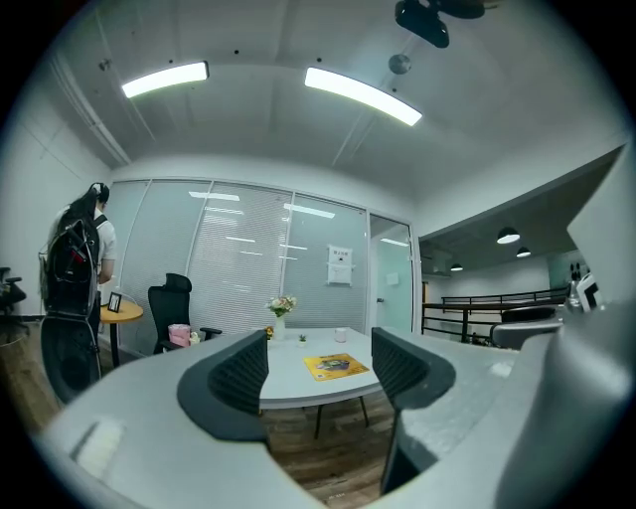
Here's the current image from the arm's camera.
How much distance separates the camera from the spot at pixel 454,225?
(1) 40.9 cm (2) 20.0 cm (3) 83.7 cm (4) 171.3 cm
(4)
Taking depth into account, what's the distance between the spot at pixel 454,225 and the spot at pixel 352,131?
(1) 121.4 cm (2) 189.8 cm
(2)
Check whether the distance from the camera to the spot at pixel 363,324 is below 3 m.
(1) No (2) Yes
(2)
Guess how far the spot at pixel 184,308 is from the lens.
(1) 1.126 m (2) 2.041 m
(1)
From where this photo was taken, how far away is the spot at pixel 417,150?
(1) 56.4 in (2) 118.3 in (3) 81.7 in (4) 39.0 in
(3)
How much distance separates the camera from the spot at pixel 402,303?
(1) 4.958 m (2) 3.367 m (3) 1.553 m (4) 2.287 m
(4)
